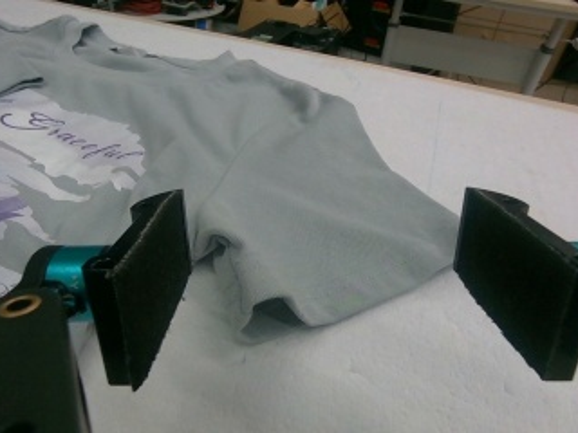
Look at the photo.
The straight-line distance between the flat short sleeve seen at 326,235 and the point at 46,87 is 22.6 cm.
Along the camera's viewing axis, the flat short sleeve seen at 326,235 is 18.9 cm out.
Out of the point at 410,296 and the point at 474,215, closest to the camera is the point at 474,215.
In this image, the depth of the point at 161,87 is roughly 28.5 cm.
The point at 385,172 has a depth from the camera of 23.8 cm.
The point at 46,87 is at a depth of 26.8 cm.
The straight-line distance between the point at 474,215 and the point at 94,109 is 24.6 cm.
Out of the point at 298,56 and the point at 94,109, the one further from the camera is the point at 298,56.
